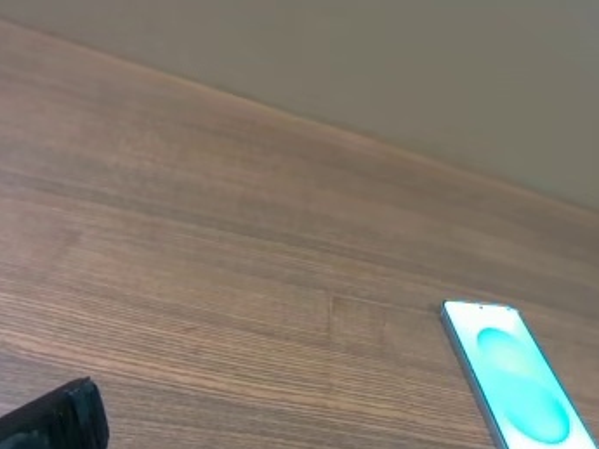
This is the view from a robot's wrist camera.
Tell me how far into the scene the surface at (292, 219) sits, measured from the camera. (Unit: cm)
~44.9 centimeters.
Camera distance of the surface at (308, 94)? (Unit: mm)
~604 millimeters.
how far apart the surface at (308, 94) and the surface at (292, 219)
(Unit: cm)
~20.6 centimeters.
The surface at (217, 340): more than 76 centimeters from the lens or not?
No.
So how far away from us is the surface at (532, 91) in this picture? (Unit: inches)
~23.1 inches.
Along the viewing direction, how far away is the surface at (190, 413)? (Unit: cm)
~28.6 centimeters.
